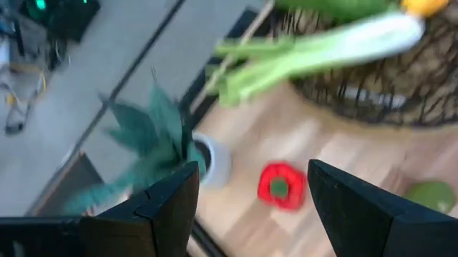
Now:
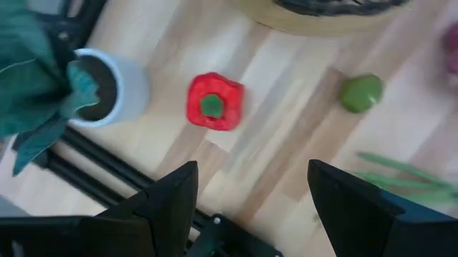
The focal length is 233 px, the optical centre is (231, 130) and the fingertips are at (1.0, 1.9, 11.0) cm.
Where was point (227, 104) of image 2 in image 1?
[291, 189]
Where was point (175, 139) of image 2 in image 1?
[243, 212]
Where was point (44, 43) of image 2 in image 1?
[179, 129]
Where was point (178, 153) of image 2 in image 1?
[244, 225]
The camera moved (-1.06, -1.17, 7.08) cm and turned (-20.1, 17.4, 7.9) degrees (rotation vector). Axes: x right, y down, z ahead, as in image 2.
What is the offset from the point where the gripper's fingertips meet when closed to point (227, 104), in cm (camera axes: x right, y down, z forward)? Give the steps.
Same point in image 1: (291, 189)
Lens distortion: small
With the camera's turn undone = (291, 189) rotated by (20.1, -17.4, -7.9) degrees = (220, 102)
Disparity in x = 220 - 227 = -7 px, too small to triangulate
Estimated depth ≈ 26.6 cm
Right of the camera = (x - centre x) × depth / focal length = (227 - 231) × 26.6 / 233 = -0.5 cm
Down from the camera = (y - centre y) × depth / focal length = (104 - 130) × 26.6 / 233 = -3.0 cm
Offset = (right, down, depth) - fingertips = (-0.5, -3.0, 26.6) - (1.0, 1.9, 11.0) = (-1.5, -4.9, 15.6) cm
Between the fingers? no
